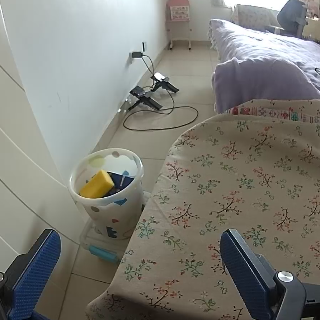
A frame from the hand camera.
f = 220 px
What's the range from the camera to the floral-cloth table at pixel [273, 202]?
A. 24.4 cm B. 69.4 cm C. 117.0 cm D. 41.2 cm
D

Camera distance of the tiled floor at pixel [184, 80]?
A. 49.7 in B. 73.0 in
B

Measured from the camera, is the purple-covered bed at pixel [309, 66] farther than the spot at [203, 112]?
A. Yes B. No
B

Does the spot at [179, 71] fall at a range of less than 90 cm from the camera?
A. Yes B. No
B

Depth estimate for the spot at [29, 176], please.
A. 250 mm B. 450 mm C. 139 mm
B

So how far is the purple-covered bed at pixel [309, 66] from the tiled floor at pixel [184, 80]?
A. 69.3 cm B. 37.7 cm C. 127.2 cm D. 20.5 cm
C

